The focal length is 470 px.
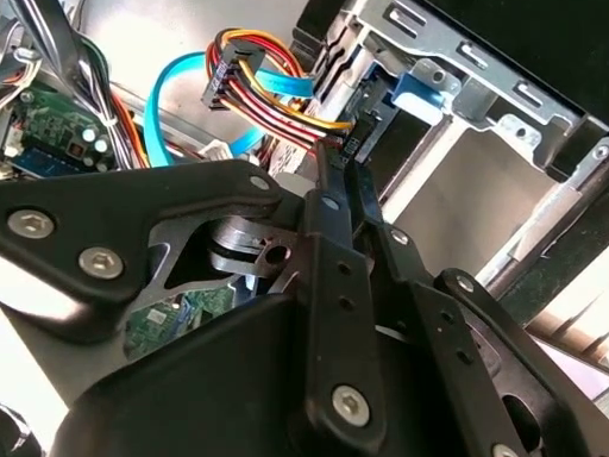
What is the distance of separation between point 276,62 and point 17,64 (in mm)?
161

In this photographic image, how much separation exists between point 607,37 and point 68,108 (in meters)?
0.288

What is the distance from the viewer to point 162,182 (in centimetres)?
9.4

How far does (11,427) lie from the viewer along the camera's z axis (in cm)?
34.0

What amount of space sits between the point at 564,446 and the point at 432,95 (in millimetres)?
104

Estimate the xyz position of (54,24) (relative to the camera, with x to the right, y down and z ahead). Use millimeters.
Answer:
(-94, -77, 172)

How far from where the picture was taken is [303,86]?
196mm

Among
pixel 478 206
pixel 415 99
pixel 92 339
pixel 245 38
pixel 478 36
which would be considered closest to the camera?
pixel 92 339

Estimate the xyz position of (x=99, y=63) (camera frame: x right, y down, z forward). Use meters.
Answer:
(-0.102, -0.082, 0.229)

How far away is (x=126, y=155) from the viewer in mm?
254

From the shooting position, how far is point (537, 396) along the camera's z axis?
0.094 metres

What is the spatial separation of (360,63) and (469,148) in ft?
0.405

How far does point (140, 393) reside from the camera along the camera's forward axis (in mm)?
61

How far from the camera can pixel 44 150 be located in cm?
30.0

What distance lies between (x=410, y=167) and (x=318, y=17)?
66mm

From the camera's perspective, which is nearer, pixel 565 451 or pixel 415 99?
pixel 565 451

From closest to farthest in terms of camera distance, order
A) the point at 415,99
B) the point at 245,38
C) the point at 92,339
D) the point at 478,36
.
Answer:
the point at 92,339 < the point at 478,36 < the point at 415,99 < the point at 245,38

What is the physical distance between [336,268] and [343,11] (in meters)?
0.078

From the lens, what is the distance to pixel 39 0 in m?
0.165

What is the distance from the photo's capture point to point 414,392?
8.2cm

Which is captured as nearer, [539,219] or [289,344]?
[289,344]

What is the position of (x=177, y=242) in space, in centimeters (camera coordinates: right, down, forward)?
(-2.6, 0.3, 9.5)

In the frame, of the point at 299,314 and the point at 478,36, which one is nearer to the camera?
the point at 299,314
